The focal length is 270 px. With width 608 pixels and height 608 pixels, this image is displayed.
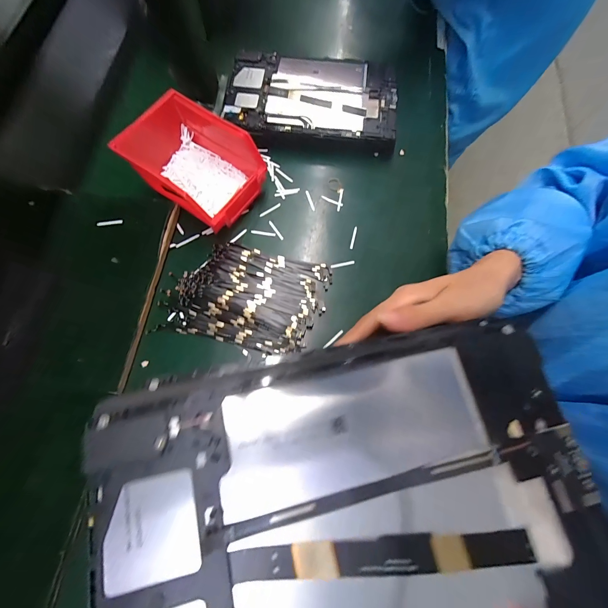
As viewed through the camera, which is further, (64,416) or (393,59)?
(393,59)

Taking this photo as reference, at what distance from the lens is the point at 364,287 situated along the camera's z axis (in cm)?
33.7

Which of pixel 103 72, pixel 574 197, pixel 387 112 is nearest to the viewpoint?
pixel 574 197

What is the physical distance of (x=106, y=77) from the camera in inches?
43.68

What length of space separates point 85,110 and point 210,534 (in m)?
1.688

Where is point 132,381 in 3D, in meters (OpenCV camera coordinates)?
(-0.186, 0.084, 0.297)

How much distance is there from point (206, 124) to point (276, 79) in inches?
6.10

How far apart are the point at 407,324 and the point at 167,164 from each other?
368 mm

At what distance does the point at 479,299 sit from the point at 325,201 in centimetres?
24.0

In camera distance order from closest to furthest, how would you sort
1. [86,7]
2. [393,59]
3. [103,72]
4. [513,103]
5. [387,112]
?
[387,112] → [393,59] → [513,103] → [86,7] → [103,72]

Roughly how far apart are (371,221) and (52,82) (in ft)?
5.044

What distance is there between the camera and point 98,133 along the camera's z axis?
125.6 centimetres

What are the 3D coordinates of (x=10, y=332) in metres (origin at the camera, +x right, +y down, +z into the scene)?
(-0.308, 0.030, 0.287)

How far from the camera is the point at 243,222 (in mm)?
359

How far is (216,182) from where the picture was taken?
358 millimetres

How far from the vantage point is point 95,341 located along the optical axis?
12.12 inches

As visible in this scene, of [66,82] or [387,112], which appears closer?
[387,112]

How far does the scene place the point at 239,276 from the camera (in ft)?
1.089

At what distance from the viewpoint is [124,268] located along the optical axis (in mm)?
330

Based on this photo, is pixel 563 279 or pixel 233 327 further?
pixel 233 327

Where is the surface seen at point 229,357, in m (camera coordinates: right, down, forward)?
(-0.084, 0.060, 0.309)

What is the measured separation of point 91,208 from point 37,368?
0.205 meters

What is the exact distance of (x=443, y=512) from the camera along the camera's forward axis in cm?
13.7
